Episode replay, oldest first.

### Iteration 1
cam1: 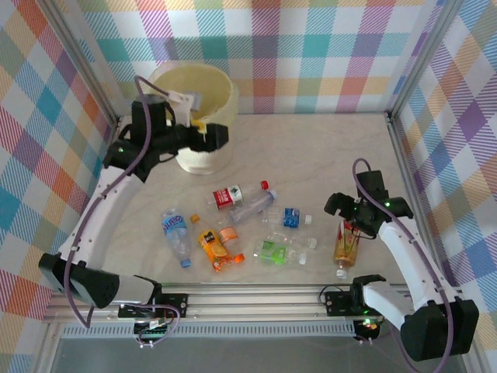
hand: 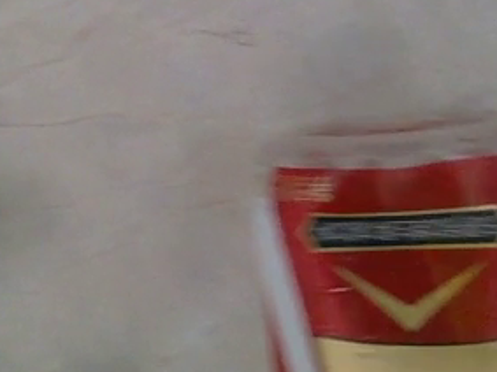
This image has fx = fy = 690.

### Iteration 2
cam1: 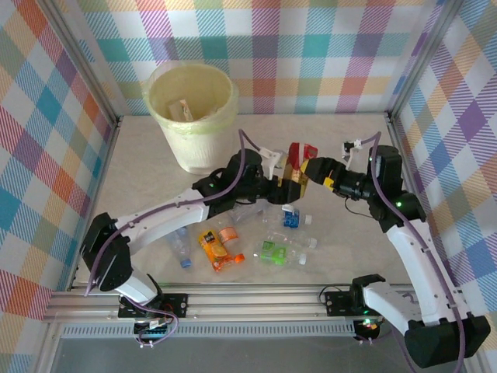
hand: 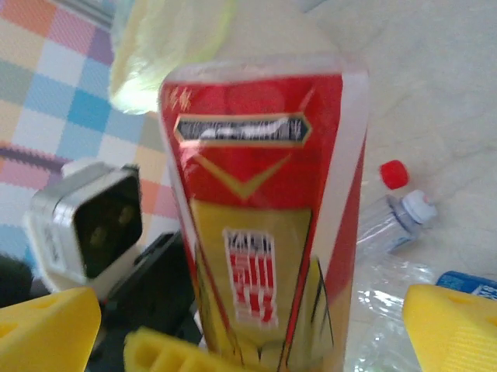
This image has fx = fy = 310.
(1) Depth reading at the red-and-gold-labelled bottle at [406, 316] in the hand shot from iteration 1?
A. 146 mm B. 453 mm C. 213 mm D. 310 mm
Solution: A
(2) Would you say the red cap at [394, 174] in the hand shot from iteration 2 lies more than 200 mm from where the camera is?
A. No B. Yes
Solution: B
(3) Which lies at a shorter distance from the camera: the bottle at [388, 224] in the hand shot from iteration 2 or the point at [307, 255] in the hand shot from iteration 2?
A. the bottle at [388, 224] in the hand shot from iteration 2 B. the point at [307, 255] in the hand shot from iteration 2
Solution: B
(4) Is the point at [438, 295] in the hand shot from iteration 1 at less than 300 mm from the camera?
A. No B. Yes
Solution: B
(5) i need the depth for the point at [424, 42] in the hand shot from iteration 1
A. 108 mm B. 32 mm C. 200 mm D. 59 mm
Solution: C
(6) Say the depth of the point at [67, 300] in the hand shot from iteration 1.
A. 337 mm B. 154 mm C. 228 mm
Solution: C
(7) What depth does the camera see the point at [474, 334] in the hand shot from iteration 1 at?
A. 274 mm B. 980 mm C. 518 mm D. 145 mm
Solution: D
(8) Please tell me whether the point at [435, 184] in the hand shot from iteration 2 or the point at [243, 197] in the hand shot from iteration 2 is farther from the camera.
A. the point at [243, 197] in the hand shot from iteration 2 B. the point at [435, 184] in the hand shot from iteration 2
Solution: B
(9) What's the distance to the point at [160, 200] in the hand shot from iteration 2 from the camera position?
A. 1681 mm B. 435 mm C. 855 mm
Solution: C
